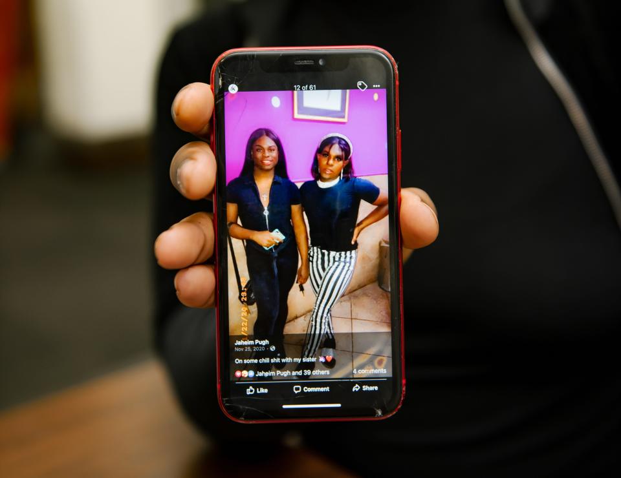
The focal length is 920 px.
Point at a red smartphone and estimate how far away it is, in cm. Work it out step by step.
Position in the image: (307, 234)
Edge pixels: (305, 48), (312, 418)
Size in the image = sqrt((312 - 305)^2 + (418 - 48)^2) = 370 px
True size ≈ 15.0 cm
Depth = focal length * true size / size in the image = 920 * 15.0 / 370 = 37.3 cm
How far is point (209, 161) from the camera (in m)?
0.362
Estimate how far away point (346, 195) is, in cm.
37.0
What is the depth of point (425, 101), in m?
0.534
